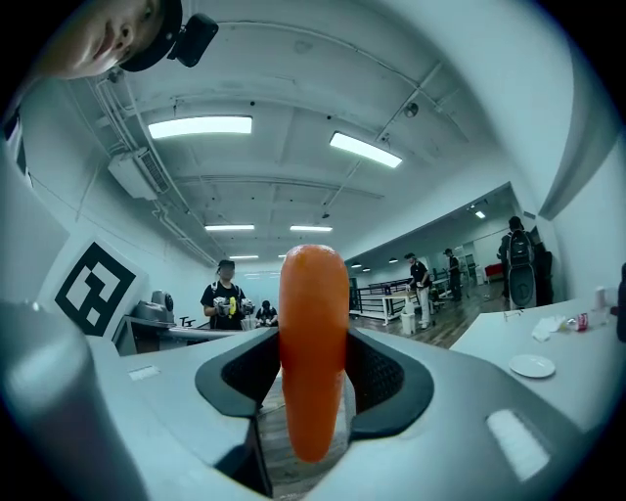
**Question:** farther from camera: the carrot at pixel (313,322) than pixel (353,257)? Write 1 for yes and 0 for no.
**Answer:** 0

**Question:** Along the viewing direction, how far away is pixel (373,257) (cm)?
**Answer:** About 557.2 cm.

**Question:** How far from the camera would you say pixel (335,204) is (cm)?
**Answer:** About 390.4 cm.

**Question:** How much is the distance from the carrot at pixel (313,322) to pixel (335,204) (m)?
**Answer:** About 4.088 m.

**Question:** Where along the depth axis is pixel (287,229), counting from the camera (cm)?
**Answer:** About 519.2 cm.

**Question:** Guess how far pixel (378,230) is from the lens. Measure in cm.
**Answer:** About 372.3 cm.

